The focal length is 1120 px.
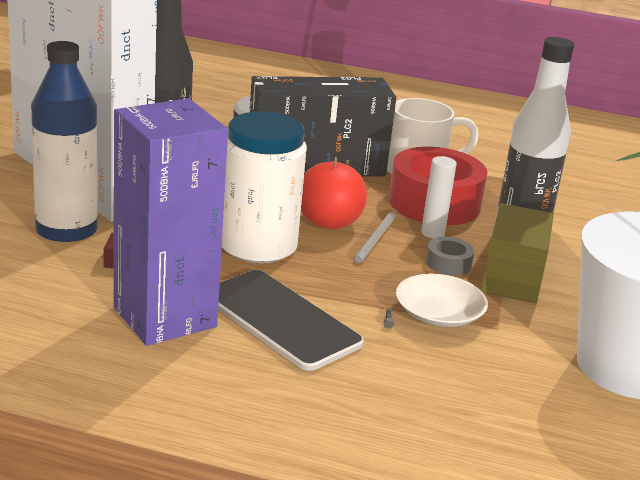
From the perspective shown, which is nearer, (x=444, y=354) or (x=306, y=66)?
(x=444, y=354)

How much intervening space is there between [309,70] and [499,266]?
63.5 cm

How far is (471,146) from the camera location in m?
1.381

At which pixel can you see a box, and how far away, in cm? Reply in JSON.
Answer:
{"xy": [334, 117], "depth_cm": 130.6}

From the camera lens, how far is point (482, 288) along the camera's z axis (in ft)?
3.731

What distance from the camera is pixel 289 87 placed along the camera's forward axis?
1.304 m

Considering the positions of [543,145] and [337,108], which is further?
[337,108]

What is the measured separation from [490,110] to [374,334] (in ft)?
2.048

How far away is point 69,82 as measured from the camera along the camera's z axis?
1.086 metres

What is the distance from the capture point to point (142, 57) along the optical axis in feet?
3.723

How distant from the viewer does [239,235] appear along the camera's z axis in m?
1.133

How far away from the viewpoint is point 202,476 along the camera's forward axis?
2.325 feet

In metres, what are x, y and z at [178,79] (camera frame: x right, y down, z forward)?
(-0.155, -0.176, 1.232)

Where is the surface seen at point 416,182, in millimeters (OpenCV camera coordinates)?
(107, -64, 1246)

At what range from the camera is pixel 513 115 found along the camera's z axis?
1.576 m

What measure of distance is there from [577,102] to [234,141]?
705 millimetres

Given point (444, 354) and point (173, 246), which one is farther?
point (444, 354)

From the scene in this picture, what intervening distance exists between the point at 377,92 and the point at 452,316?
13.47 inches
